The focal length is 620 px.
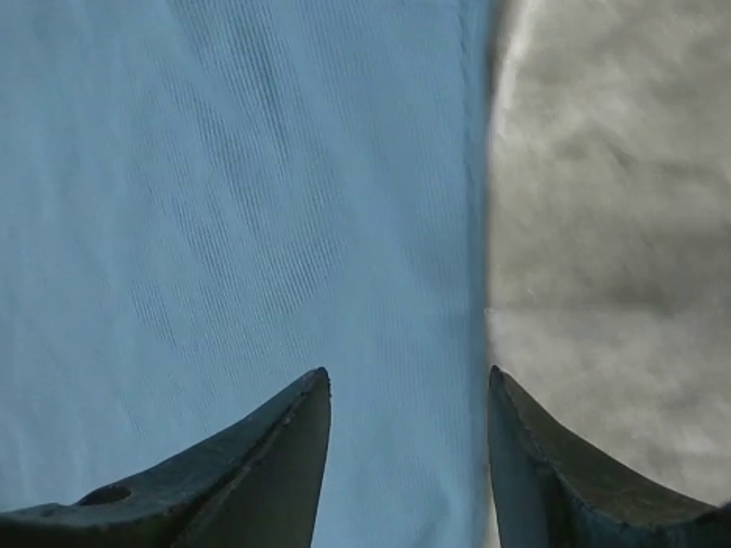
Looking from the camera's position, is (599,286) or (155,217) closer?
(599,286)

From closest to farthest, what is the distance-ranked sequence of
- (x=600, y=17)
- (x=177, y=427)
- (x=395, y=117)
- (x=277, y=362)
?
(x=600, y=17) → (x=395, y=117) → (x=277, y=362) → (x=177, y=427)

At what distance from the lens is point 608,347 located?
0.594 ft

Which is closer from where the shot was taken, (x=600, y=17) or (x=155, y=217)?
(x=600, y=17)

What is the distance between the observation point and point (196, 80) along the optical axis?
0.21 metres

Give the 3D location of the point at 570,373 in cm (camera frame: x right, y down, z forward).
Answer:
(6.5, 3.2, 18.8)

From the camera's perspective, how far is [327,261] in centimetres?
20.8

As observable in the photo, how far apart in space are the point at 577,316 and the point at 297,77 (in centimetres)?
11.3

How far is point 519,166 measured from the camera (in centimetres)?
17.6

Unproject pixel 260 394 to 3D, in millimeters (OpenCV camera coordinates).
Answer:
(-39, 46, 235)

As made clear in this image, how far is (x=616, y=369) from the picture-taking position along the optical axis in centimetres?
18.2

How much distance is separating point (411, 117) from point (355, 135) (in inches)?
0.74

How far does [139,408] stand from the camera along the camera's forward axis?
0.26 metres

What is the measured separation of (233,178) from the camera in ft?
0.70

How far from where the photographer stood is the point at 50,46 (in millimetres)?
224

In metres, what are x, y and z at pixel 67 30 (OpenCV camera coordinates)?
(-0.099, -0.081, 0.220)

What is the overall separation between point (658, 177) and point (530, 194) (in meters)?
0.04

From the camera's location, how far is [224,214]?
21.8 centimetres

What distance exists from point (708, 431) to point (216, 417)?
179mm

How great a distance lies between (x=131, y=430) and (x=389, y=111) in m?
0.17

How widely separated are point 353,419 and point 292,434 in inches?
4.53

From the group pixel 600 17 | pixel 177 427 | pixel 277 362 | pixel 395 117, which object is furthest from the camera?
pixel 177 427
